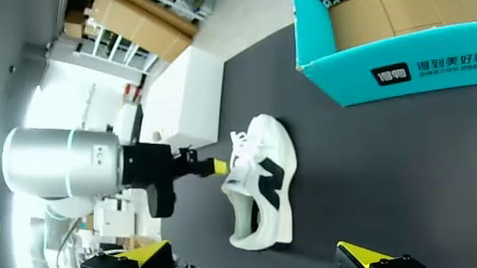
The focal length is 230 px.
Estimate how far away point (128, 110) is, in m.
1.65
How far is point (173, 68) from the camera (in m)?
0.75
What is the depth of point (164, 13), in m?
2.62
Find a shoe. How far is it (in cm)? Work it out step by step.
Position in the image: (264, 158)
Edge pixels: (254, 250), (262, 114)
Size in the image = √((262 − 254)² + (250 − 114)²) = 136 px
True size ≈ 28.6 cm
Distance from the camera = focal length × true size / size in the image = 230 × 28.6 / 136 = 48.4 cm
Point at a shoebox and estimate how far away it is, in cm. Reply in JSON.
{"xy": [410, 10], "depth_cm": 30.5}
